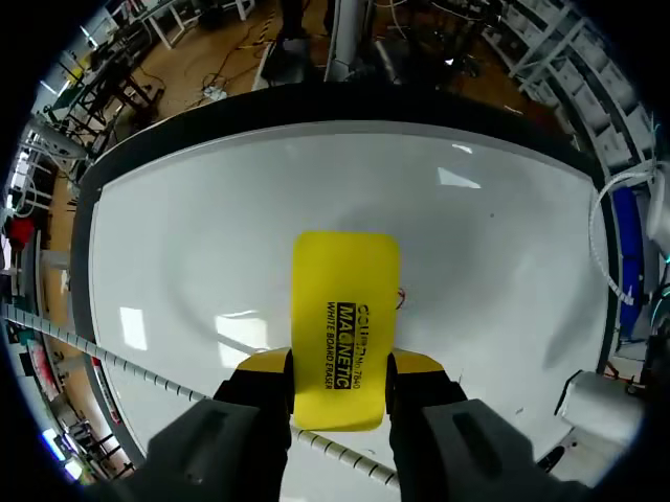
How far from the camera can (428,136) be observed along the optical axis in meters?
0.17

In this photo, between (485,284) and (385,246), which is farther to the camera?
(485,284)

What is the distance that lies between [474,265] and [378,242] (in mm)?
122

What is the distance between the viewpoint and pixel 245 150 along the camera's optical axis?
170 mm

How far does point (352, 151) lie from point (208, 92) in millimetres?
1588

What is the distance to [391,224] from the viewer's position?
16.6cm

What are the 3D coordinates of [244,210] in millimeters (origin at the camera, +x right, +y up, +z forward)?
(-78, 37, 165)

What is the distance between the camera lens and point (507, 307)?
163 millimetres

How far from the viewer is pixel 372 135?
0.17 m

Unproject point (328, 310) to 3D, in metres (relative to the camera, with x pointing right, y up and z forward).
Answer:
(-0.005, -0.023, 0.091)

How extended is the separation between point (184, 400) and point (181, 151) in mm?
258

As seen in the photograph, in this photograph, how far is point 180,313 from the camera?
0.15m

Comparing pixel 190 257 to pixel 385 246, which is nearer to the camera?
pixel 385 246

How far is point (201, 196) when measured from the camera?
0.17m

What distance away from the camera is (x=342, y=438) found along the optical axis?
0.488ft

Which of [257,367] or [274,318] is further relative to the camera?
[274,318]

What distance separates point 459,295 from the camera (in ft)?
0.53

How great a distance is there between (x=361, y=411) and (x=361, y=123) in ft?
0.70

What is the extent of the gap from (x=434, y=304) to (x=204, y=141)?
10.36 inches

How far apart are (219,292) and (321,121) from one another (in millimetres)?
172

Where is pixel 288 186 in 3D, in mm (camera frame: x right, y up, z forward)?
(-41, 55, 167)
